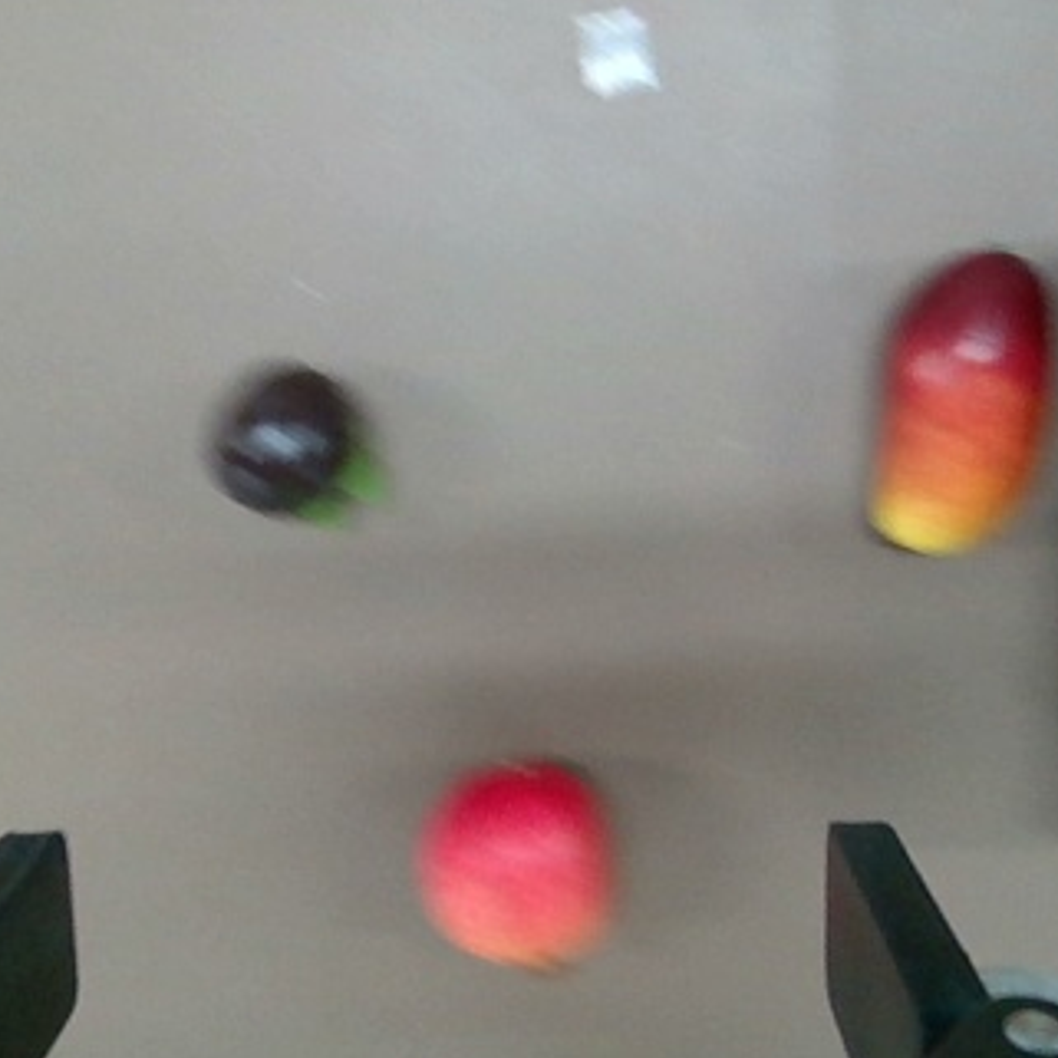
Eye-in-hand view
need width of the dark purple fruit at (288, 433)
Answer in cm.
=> 5.1 cm.
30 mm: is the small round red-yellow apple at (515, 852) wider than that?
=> Yep.
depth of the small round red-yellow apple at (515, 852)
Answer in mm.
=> 499 mm.
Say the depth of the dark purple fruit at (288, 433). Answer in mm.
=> 494 mm.
